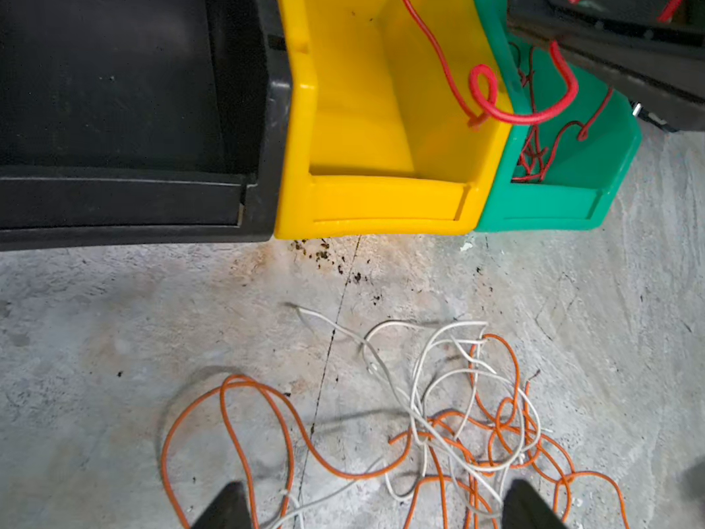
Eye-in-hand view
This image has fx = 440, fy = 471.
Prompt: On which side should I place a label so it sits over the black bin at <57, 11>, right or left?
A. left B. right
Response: A

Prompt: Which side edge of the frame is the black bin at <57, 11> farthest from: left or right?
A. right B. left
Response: A

